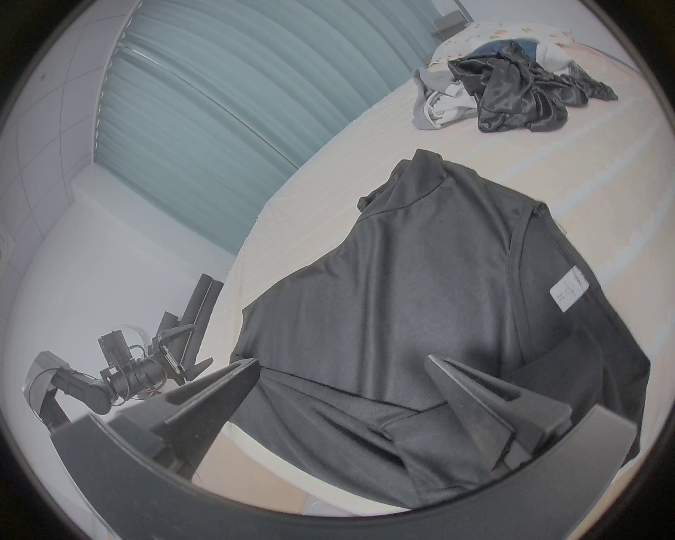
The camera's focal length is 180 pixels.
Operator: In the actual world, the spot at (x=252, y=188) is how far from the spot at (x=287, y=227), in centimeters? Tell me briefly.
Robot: Roughly 138.1 cm.
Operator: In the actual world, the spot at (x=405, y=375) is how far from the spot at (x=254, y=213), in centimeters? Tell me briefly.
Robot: Roughly 209.9 cm.
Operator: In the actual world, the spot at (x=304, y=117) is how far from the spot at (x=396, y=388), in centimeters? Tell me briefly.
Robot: Roughly 163.4 cm.
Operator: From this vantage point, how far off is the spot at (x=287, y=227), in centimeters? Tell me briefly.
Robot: Around 59.0 cm.
